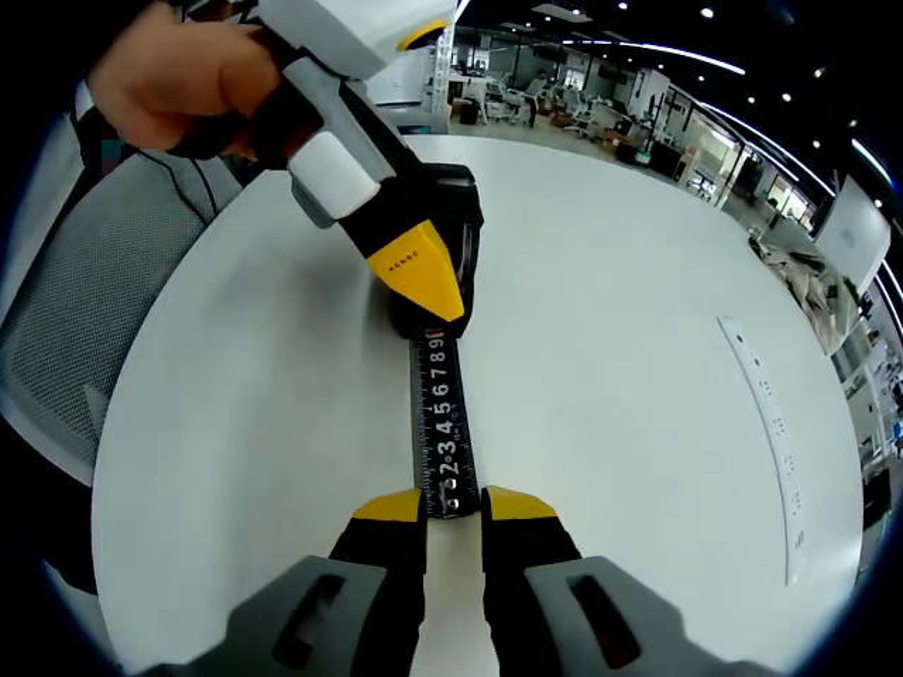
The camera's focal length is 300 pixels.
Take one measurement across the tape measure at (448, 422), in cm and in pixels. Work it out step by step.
Real size ≈ 2.3 cm
Edges: (415, 427), (466, 420)
Size in pixels = sqrt((466 - 415)^2 + (427 - 420)^2) = 51 px
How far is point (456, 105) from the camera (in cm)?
310.0
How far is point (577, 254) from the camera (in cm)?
24.9
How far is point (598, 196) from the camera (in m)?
0.35
